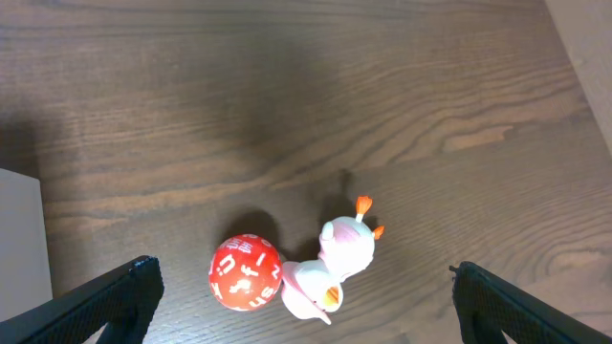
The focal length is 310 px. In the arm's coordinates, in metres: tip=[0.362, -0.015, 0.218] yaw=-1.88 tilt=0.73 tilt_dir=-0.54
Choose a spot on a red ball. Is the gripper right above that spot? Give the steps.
Red ball: pixel (245, 273)
Going straight down, the gripper lands at: (261, 268)
Offset right in the picture ≈ -0.012 m
Offset up in the picture ≈ -0.004 m
Picture right, in the arm's axes = (cos(yaw), sin(yaw)) = (cos(-1.88), sin(-1.88)) = (-0.304, -0.953)
Picture up, in the arm's axes = (-sin(yaw), cos(yaw)) = (0.953, -0.304)
Move = offset right * picture right + offset up * picture up = -0.012 * (-0.304, -0.953) + (-0.004) * (0.953, -0.304) = (0.000, 0.013) m
Goal = tip + move = (0.362, -0.015) + (0.000, 0.013) = (0.362, -0.002) m
Distance to move = sqrt(0.000^2 + 0.013^2) = 0.013 m
Lined up (within 0.02 m)? 0.013 < 0.02, so yes
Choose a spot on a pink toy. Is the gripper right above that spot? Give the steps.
Pink toy: pixel (313, 277)
Going straight down, the gripper lands at: (261, 268)
Offset right in the picture ≈ 0.048 m
Offset up in the picture ≈ -0.009 m
Picture right, in the arm's axes = (cos(yaw), sin(yaw)) = (cos(-1.88), sin(-1.88)) = (-0.304, -0.953)
Picture up, in the arm's axes = (-sin(yaw), cos(yaw)) = (0.953, -0.304)
Move = offset right * picture right + offset up * picture up = 0.048 * (-0.304, -0.953) + (-0.009) * (0.953, -0.304) = (-0.023, -0.043) m
Goal = tip + move = (0.362, -0.015) + (-0.023, -0.043) = (0.339, -0.058) m
Distance to move = sqrt((-0.023)^2 + (-0.043)^2) = 0.049 m
Lined up (within 0.02 m)? 0.049 >= 0.02, so no
